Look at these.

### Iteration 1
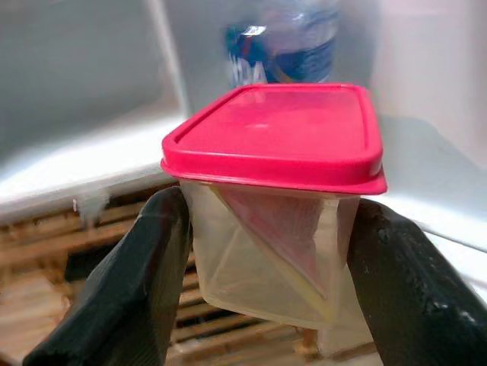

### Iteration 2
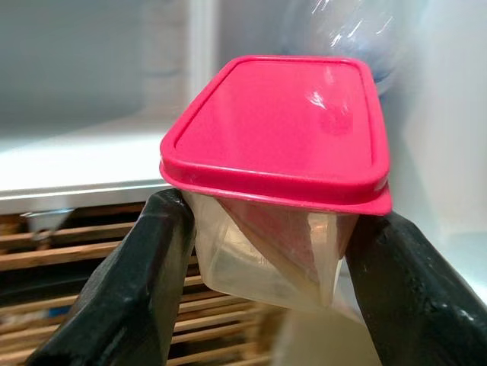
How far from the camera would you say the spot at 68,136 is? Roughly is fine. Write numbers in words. forty-one centimetres
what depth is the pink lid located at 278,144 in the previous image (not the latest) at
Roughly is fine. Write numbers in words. eight centimetres
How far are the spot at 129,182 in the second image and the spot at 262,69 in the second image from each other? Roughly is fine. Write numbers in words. twenty-six centimetres
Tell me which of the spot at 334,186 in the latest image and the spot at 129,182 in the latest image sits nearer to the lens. the spot at 334,186 in the latest image
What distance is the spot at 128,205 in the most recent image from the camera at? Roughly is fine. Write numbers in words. thirty-six centimetres
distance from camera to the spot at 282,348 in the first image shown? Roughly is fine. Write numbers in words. ninety-one centimetres
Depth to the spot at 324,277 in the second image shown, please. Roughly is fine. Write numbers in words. ten centimetres
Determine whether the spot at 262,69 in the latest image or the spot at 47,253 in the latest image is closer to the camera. the spot at 262,69 in the latest image
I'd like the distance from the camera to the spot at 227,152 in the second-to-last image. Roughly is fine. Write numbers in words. eight centimetres
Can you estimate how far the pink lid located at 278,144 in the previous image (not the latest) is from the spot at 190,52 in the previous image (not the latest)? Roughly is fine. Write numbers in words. fifteen centimetres
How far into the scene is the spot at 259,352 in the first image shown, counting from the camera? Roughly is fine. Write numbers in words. ninety-two centimetres
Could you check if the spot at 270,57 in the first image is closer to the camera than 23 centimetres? yes
